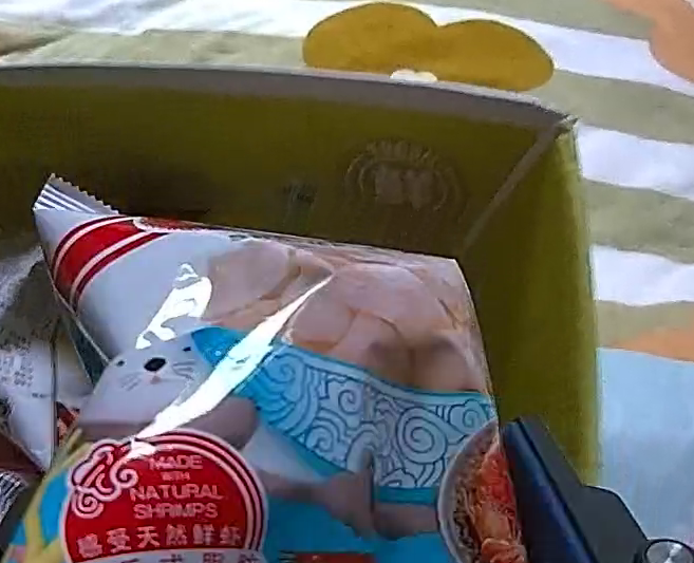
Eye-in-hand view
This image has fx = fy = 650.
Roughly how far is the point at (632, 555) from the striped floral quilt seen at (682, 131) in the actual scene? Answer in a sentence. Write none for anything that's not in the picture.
Measured point to point, the point at (632, 555) and the striped floral quilt seen at (682, 131) are 620 mm apart.
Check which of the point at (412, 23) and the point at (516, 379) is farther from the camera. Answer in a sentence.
In terms of distance to the camera, between the point at (412, 23) and the point at (516, 379) the larger belongs to the point at (412, 23).
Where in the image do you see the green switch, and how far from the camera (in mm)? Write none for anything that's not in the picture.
none
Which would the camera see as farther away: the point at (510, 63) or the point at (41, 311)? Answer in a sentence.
Of the point at (510, 63) and the point at (41, 311), the more distant from the viewpoint is the point at (510, 63).
